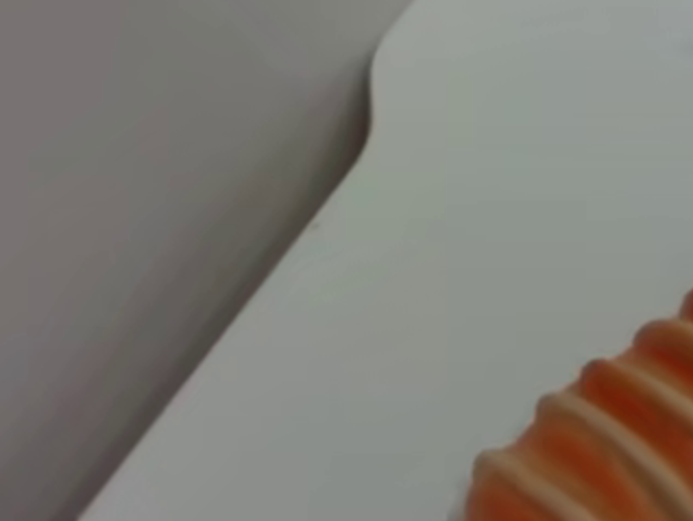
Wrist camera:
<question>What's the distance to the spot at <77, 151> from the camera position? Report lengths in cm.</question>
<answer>Approximately 35.5 cm</answer>
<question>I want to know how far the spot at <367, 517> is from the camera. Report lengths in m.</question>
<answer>Approximately 0.352 m</answer>
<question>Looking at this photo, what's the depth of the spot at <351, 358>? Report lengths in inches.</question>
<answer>Approximately 15.2 in</answer>
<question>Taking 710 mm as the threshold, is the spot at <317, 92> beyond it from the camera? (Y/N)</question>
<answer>N</answer>
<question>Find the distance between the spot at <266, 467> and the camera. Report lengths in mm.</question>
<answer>Approximately 367 mm</answer>
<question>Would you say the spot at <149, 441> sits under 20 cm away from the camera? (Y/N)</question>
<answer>N</answer>
